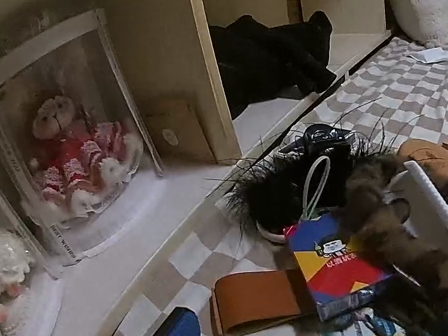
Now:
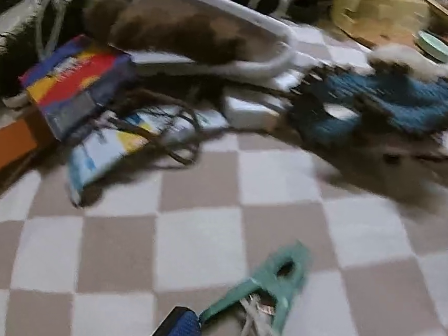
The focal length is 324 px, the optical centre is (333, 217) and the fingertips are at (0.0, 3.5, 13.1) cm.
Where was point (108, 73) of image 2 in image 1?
[375, 285]
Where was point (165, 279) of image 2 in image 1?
out of view
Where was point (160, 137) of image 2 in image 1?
out of view
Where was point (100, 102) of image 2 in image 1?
[364, 301]
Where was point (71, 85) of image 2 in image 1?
[342, 282]
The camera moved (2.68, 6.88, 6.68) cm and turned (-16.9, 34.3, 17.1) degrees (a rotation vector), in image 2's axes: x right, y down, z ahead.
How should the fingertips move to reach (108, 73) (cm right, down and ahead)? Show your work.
Match in image 1: (375, 285)
Lens distortion: too large to triangulate
Depth: about 13.0 cm
Right of the camera: about -12.1 cm
Down from the camera: about -7.7 cm
Offset = (right, down, depth) - fingertips = (-12.1, -7.7, 13.0) - (0.0, 3.5, 13.1) = (-12.1, -11.2, -0.1) cm
Would closing now pinch that exact spot? no
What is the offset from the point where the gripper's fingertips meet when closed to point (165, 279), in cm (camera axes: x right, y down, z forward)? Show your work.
Match in image 1: out of view, so can't triangulate
Depth: about 11.8 cm
Right of the camera: about -6.8 cm
Down from the camera: about 2.5 cm
Offset = (right, down, depth) - fingertips = (-6.8, 2.5, 11.8) - (0.0, 3.5, 13.1) = (-6.8, -1.0, -1.3) cm
Would closing now pinch that exact spot? no
